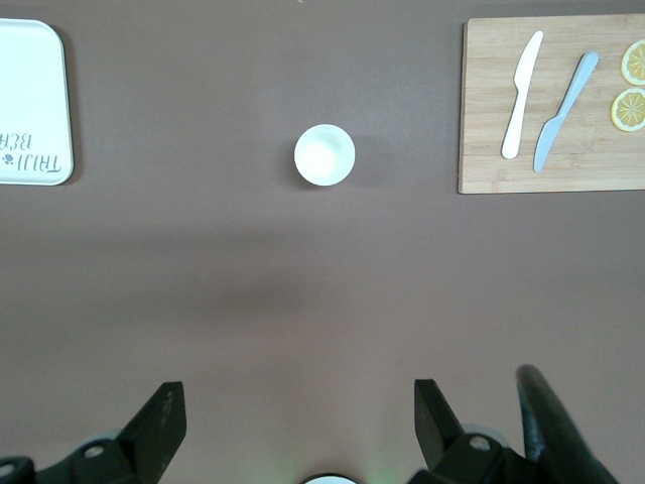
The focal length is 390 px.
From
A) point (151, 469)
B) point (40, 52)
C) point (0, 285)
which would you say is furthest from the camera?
point (0, 285)

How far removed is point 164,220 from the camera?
0.586 m

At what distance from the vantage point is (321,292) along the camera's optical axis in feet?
1.999

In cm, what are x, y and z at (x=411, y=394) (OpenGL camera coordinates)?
(14.4, -25.0, -64.3)

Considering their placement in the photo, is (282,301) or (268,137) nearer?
(268,137)

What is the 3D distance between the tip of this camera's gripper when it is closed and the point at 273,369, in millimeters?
494

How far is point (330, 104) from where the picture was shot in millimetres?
560

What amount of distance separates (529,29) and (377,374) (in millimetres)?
554

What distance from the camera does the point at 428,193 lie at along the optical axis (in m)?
0.585

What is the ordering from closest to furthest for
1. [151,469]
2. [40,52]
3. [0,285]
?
[151,469] < [40,52] < [0,285]

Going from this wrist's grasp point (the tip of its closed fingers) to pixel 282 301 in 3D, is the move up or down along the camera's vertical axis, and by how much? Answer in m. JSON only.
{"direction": "down", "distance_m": 0.031}

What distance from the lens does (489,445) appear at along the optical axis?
10.1cm

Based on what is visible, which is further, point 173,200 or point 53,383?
point 53,383

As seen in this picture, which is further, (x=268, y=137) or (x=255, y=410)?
(x=255, y=410)

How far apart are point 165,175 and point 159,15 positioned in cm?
21.9

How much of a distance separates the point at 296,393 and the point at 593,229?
1.754ft

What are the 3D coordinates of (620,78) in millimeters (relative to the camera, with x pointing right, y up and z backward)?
(416, 233, -544)

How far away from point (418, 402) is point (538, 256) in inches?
21.83

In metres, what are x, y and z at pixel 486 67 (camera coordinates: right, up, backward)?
(0.225, 0.247, -0.540)

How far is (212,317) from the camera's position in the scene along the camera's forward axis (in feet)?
2.013

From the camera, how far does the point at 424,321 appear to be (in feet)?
2.035

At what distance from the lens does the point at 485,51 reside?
537 millimetres

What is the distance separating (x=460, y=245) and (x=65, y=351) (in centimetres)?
64.9

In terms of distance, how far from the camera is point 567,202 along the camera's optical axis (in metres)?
0.588

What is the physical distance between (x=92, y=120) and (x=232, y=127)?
0.202m

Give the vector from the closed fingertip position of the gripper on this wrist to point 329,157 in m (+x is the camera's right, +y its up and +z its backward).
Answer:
(0.016, 0.175, -0.359)

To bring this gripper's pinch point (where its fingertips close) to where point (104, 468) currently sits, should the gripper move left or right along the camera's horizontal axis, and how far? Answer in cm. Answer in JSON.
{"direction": "left", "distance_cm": 4.4}
